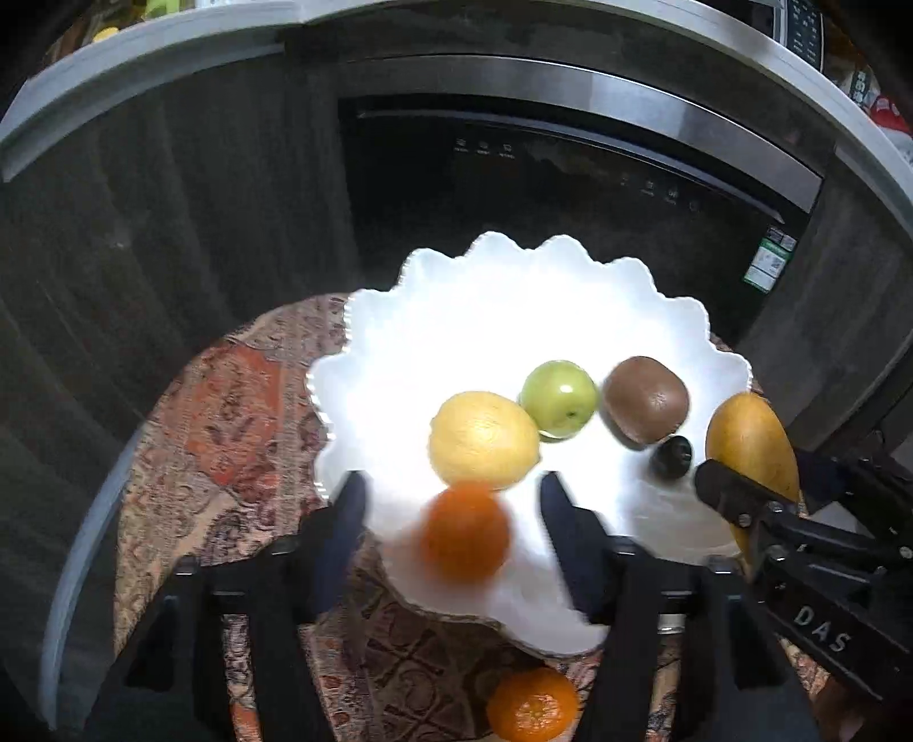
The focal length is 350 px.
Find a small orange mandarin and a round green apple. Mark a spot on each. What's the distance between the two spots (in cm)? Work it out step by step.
Small orange mandarin: at (465, 531), depth: about 14.8 cm
Round green apple: at (560, 398), depth: about 19.9 cm
Offset in the image plane: about 8.1 cm
Depth offset = 19.9 - 14.8 = 5.1 cm
Straight-line distance = sqrt(offset in the image plane^2 + depth offset^2) = sqrt(8.1^2 + 5.1^2) = 9.6 cm
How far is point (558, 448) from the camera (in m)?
0.223
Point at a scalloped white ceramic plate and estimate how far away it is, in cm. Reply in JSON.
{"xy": [513, 319], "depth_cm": 27.2}
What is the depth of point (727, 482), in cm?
10.0
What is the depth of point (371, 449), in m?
0.187
